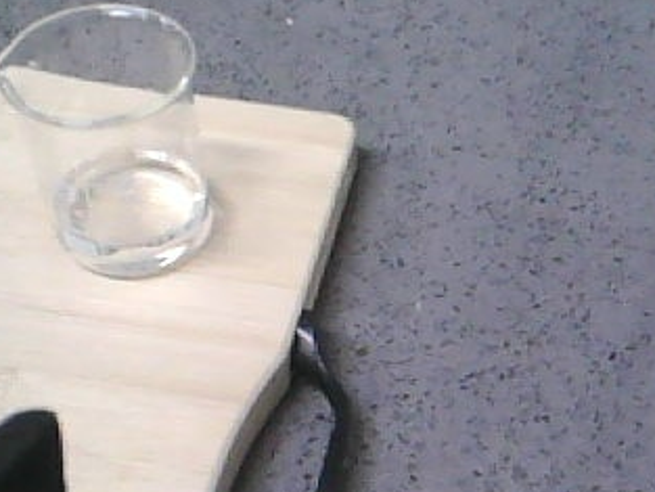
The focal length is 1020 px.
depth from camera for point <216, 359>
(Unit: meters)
Close to 0.275 meters.
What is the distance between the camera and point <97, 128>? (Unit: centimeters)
It's about 26.1 centimeters away.
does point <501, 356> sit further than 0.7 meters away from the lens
No
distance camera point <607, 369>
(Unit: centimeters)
Depth: 29.1 centimeters.
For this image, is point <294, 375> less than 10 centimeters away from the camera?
No
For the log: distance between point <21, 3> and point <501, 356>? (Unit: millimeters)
Just about 248 millimeters.
